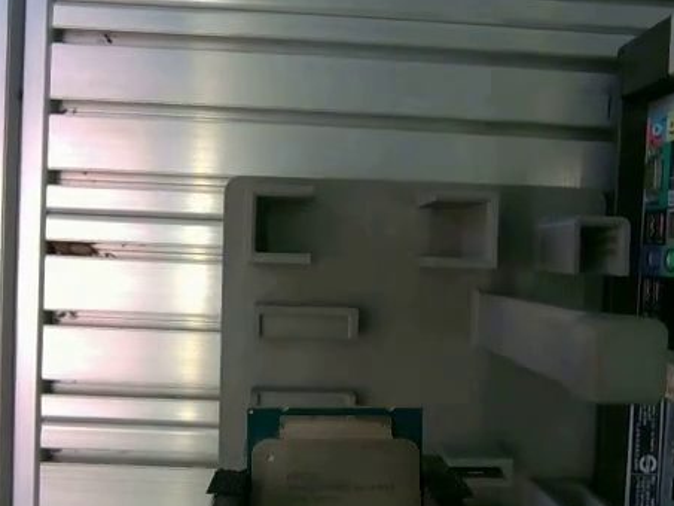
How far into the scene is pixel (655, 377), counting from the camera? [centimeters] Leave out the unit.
20.1
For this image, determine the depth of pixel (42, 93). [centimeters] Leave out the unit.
32.0
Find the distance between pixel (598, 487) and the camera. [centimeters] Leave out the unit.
34.0
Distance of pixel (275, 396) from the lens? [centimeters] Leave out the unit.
31.8
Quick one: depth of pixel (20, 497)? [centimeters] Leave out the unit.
32.0
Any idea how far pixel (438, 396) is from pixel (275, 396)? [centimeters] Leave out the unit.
9.2
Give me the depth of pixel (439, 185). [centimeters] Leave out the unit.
33.7
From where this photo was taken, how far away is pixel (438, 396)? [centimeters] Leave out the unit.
33.6
